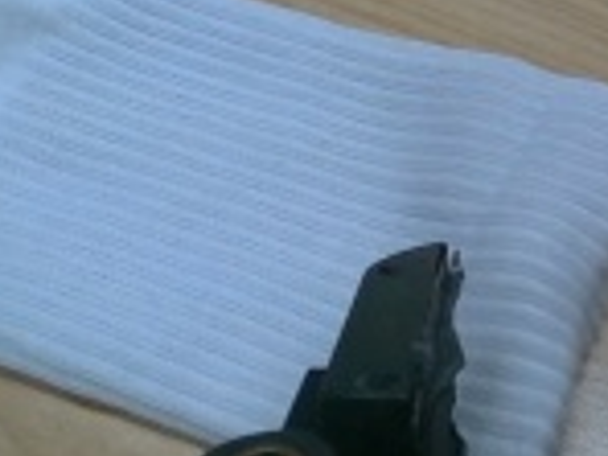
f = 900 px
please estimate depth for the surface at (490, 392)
About 11.8 centimeters
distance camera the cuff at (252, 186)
About 14.9 centimeters
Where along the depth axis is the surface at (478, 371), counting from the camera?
About 12.1 centimeters
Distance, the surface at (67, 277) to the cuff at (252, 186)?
About 3.1 centimeters
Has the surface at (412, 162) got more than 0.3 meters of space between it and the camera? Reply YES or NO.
NO
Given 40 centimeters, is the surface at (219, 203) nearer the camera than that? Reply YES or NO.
YES
